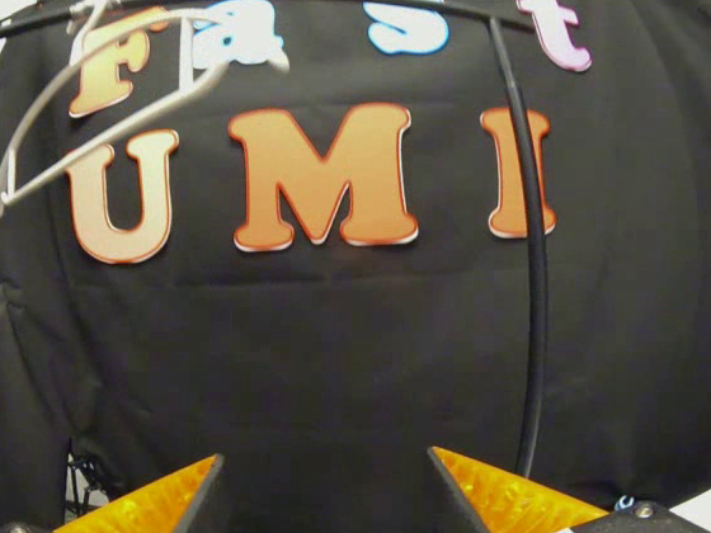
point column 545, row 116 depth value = 82 centimeters
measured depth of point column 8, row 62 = 75 centimeters
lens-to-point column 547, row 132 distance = 83 centimeters
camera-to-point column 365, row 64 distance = 80 centimeters
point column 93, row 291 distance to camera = 79 centimeters
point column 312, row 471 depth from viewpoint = 86 centimeters
